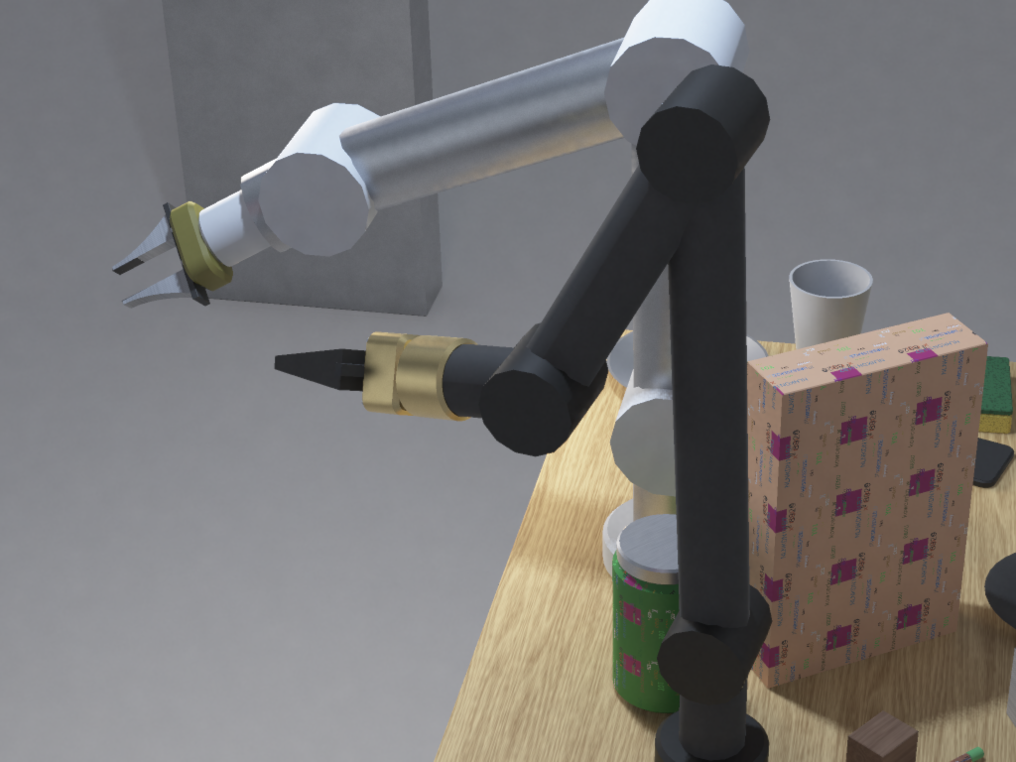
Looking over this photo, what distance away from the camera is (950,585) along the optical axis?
167.5 cm

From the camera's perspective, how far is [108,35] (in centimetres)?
551.4

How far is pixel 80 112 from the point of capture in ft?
16.566

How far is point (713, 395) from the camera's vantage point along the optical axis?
1.360 metres

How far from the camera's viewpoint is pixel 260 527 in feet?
11.319

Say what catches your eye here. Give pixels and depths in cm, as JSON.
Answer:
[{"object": "box", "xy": [861, 491], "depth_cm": 158.2}]

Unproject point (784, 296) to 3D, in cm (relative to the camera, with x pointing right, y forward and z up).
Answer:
(57.2, 411.2, 17.6)

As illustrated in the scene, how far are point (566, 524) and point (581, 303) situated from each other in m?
0.569

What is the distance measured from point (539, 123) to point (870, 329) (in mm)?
2493

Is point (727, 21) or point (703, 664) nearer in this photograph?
point (703, 664)

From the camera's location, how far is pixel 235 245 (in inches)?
68.59

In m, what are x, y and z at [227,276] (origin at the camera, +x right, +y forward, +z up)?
(-0.249, 1.764, 0.093)

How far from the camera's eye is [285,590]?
3291mm

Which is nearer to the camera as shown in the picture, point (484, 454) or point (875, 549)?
point (875, 549)

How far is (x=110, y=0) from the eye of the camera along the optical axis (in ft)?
18.878

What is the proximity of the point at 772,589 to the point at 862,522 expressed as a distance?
0.298 feet

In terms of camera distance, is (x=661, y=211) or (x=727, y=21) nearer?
(x=661, y=211)

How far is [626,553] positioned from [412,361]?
27.2 centimetres
